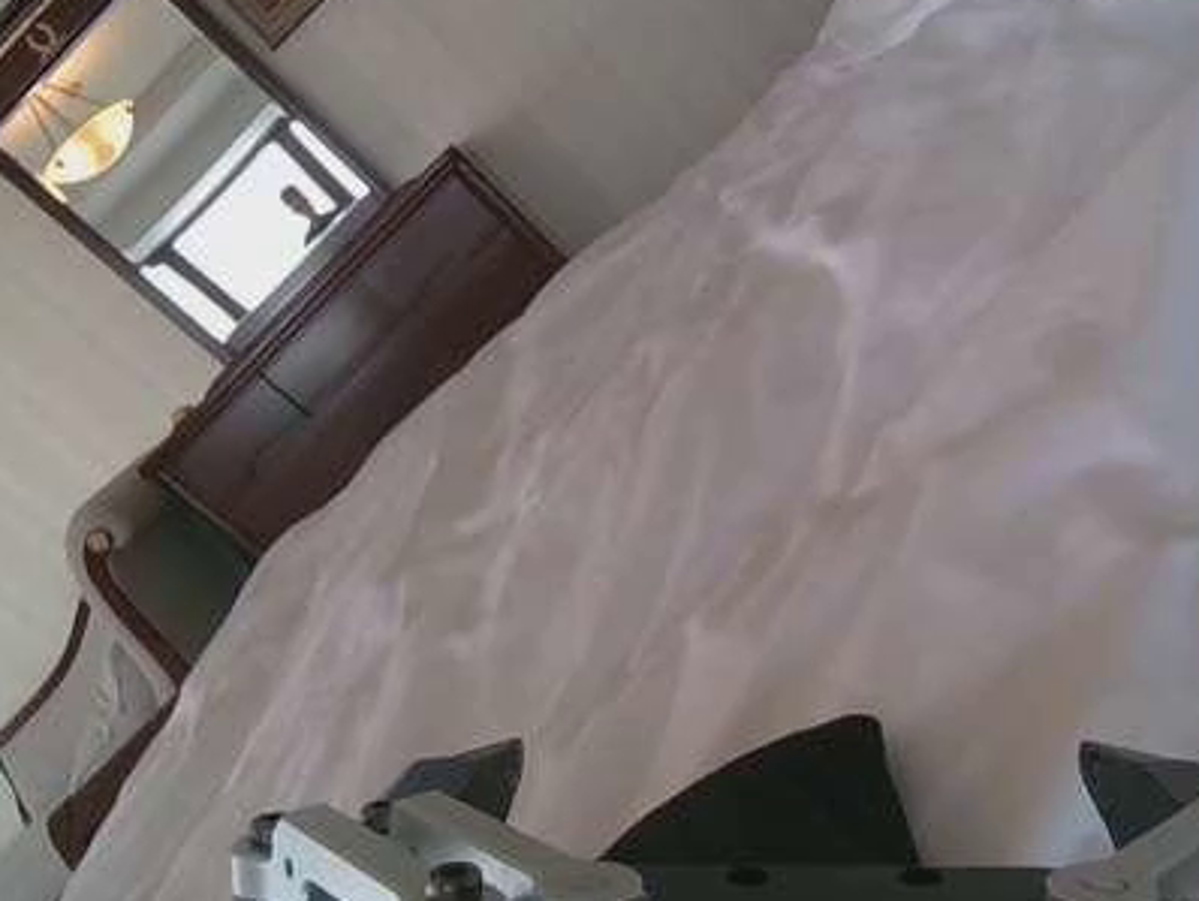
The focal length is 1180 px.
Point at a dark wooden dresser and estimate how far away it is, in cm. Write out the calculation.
Position in the image: (450, 260)
Opposite edges: (199, 508), (508, 199)
Span in the image = √((508 − 199)² + (508 − 199)²) = 437 px
Real span ≈ 113.5 cm
Distance = focal length × real span / span in the image = 1180 × 113.5 / 437 = 306.5 cm
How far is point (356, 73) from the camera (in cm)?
326.5
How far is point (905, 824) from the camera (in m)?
0.31
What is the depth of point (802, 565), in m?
0.46
